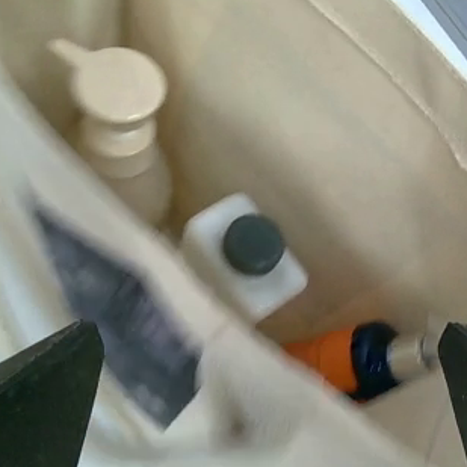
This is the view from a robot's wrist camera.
the cap @ (254, 247) grasp width - 3.6 cm
3D distance between the beige pump bottle @ (120, 88) and the bag @ (315, 106) - 10.5 cm
